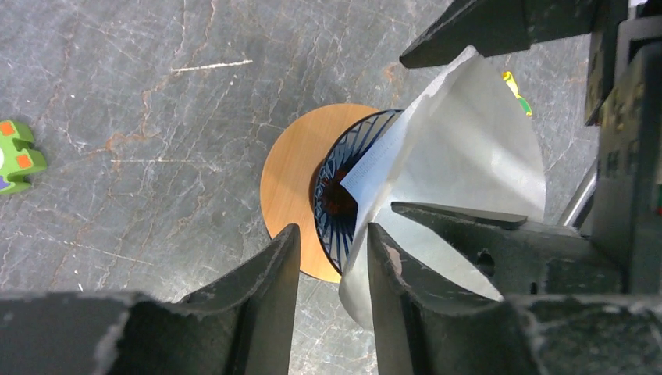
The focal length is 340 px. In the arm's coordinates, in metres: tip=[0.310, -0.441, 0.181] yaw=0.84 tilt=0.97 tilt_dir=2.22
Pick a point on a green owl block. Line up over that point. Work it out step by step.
Green owl block: pixel (21, 160)
Where the gripper would land: (322, 228)
Error right in the picture ~ -0.191 m
Error up in the picture ~ 0.047 m
Picture right, in the arm's axes = (cos(yaw), sin(yaw)) = (cos(0.84), sin(0.84)) = (0.667, 0.745)
Picture up, in the arm's axes = (-sin(yaw), cos(yaw)) = (-0.745, 0.667)
Move = error right * picture right + error up * picture up = -0.191 * (0.667, 0.745) + 0.047 * (-0.745, 0.667) = (-0.162, -0.111) m
Target = tip + move = (0.310, -0.441) + (-0.162, -0.111) = (0.148, -0.552) m
Distance to move = sqrt((-0.162)**2 + (-0.111)**2) = 0.196 m
Lined up to begin with (within 0.02 m)? 0.196 >= 0.02, so no
